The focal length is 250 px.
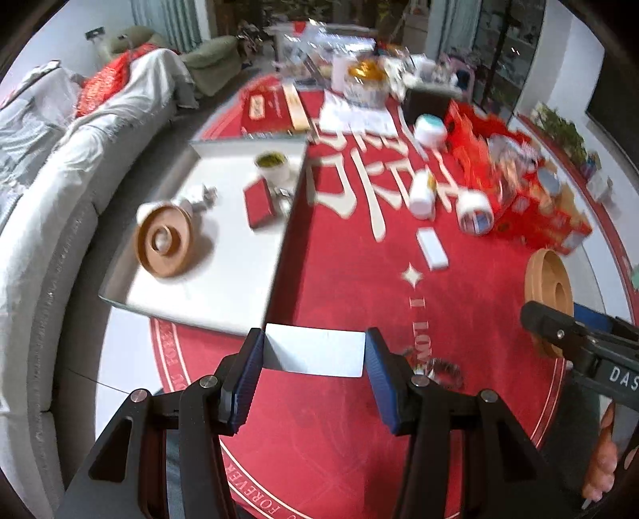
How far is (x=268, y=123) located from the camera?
14.67 inches

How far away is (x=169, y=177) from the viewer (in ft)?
0.995

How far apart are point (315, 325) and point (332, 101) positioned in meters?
0.489

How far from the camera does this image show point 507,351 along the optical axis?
209 millimetres

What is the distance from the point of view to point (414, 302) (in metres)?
0.241

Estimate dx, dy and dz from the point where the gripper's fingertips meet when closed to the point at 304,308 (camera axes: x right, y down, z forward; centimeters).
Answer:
(-0.9, -0.1, 10.8)

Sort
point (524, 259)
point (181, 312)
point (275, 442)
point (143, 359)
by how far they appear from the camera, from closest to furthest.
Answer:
point (275, 442)
point (181, 312)
point (524, 259)
point (143, 359)

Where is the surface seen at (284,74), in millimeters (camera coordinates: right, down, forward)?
(-104, -722, 673)

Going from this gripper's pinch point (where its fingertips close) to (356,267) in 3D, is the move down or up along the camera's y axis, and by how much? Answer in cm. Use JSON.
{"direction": "up", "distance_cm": 4.1}

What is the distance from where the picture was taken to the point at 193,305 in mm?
234

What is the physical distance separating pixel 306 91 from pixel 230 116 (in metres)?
0.215

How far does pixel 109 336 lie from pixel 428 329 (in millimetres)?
935

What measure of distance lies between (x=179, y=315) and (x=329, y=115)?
440 mm

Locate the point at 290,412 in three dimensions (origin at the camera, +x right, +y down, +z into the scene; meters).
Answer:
(-0.020, 0.122, 0.191)

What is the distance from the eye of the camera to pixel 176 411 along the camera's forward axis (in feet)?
0.203

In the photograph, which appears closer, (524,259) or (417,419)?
(417,419)

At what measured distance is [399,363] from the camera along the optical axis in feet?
0.277

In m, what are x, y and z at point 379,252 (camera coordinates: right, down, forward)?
(0.074, -0.023, 0.269)

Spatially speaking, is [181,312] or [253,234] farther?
[253,234]

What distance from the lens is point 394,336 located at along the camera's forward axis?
0.736 ft

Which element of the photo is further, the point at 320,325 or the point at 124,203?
the point at 124,203

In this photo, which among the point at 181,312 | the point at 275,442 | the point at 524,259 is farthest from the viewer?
the point at 524,259

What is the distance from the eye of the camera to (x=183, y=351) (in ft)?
0.703

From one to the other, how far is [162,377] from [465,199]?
409mm

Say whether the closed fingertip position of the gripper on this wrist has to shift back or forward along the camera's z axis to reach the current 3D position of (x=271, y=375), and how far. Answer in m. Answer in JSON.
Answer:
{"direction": "forward", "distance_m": 0.077}

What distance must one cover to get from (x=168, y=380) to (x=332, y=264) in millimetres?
213

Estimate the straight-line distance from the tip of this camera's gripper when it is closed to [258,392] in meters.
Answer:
0.111
